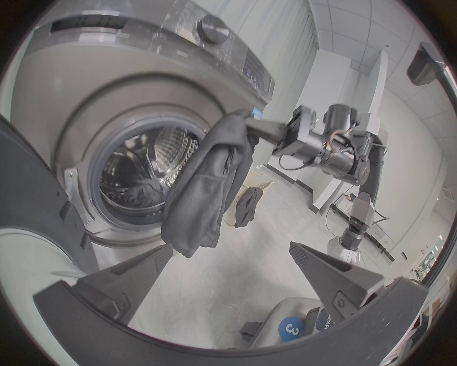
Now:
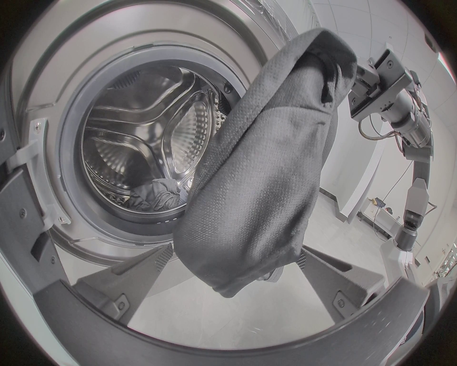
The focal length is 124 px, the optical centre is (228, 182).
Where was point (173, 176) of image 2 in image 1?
[157, 174]
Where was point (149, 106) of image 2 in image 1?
hidden
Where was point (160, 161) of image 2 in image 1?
[145, 163]
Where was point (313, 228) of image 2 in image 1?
[284, 218]
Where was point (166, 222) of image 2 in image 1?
[153, 214]
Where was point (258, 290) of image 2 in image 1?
[227, 268]
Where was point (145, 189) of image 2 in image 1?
[136, 190]
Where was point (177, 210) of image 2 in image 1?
[160, 206]
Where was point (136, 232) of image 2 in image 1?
[134, 223]
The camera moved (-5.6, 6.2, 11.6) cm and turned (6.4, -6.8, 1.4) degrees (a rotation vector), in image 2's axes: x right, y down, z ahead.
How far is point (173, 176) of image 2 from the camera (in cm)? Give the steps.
In image 1: (157, 174)
Lens distortion: too large to triangulate
Estimated depth ~ 50.5 cm
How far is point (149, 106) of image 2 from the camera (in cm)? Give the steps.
In image 1: hidden, so can't triangulate
Estimated depth ~ 30.9 cm
